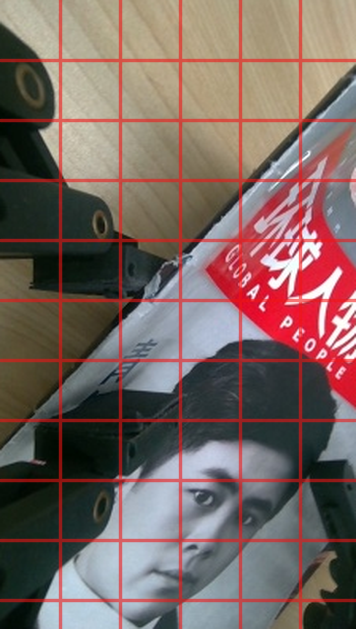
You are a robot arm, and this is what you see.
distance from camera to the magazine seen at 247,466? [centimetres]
16.6
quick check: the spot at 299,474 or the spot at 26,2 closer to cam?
spot at 26,2
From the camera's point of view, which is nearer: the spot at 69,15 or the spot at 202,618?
spot at 69,15
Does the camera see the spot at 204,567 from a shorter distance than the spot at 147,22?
no
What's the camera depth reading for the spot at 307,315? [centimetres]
15.7
